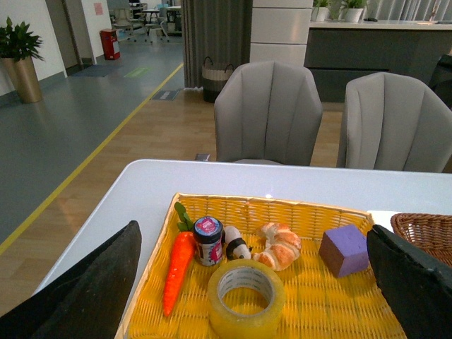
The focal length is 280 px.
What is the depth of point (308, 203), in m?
0.550
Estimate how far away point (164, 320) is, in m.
0.411
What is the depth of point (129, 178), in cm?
76.1
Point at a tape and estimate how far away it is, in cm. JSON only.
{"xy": [244, 321], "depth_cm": 36.0}
